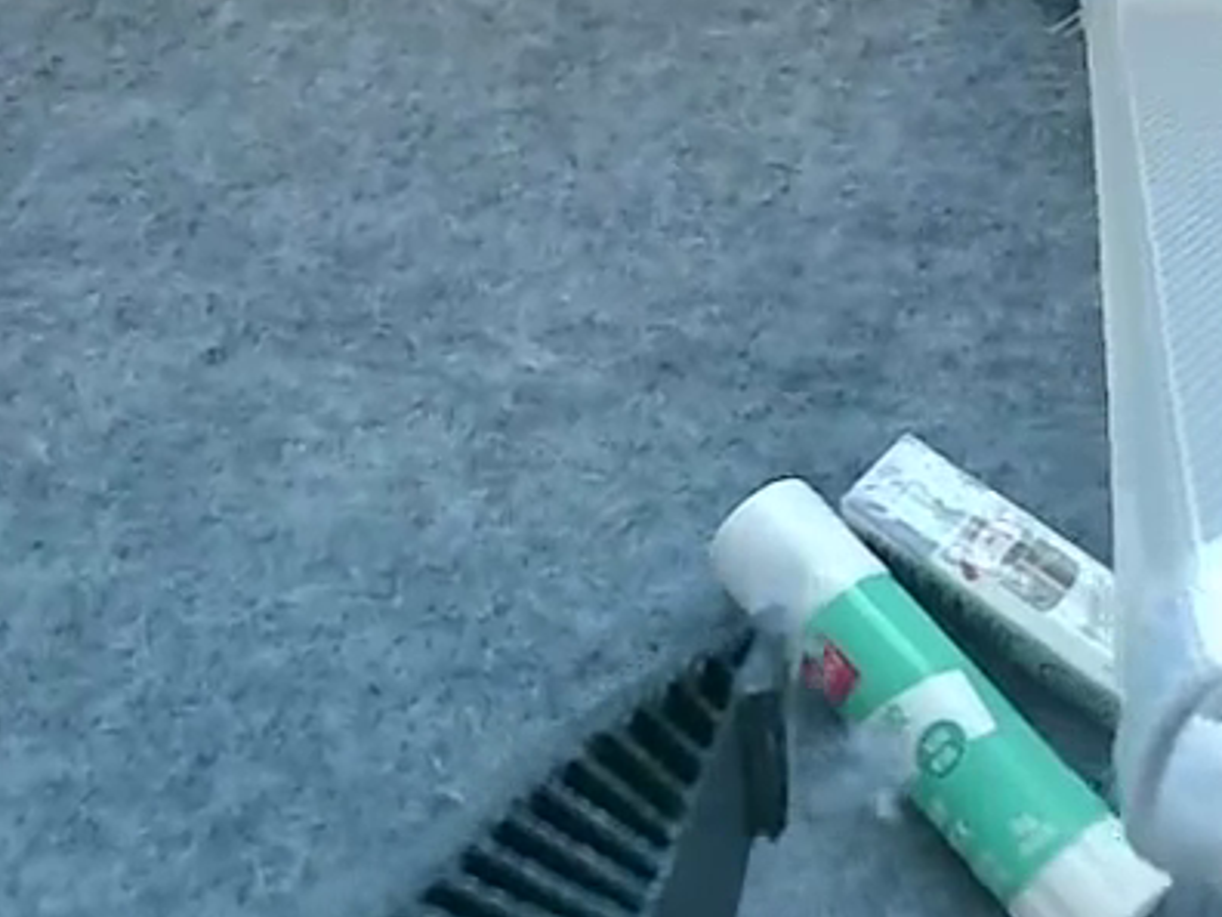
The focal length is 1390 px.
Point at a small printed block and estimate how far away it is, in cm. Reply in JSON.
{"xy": [985, 569], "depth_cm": 23.0}
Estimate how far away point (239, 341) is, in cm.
27.7
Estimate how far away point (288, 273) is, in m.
0.29
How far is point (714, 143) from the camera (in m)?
0.30
